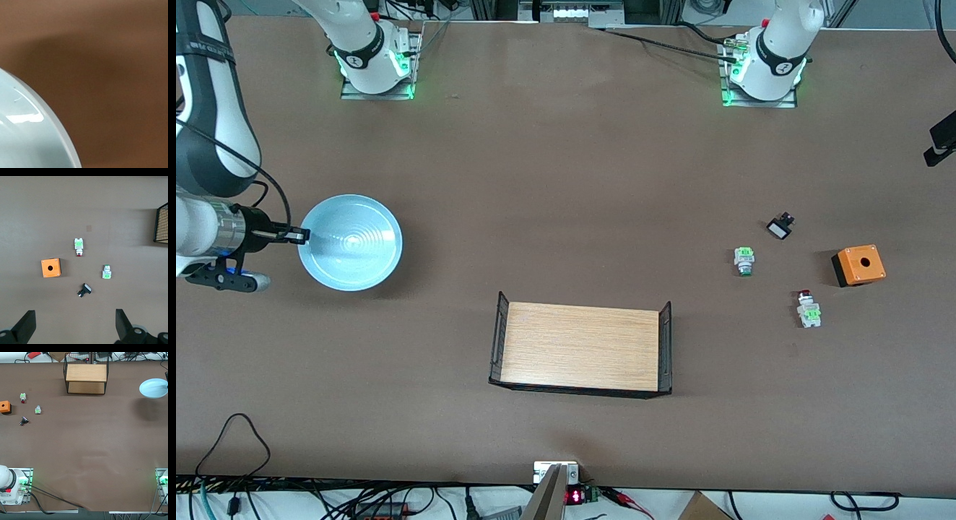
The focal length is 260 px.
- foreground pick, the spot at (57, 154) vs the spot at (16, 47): spot at (57, 154)
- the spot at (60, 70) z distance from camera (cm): 35.3
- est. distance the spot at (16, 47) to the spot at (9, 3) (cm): 5.3
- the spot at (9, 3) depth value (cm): 33.4
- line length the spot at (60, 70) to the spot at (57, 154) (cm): 19.6
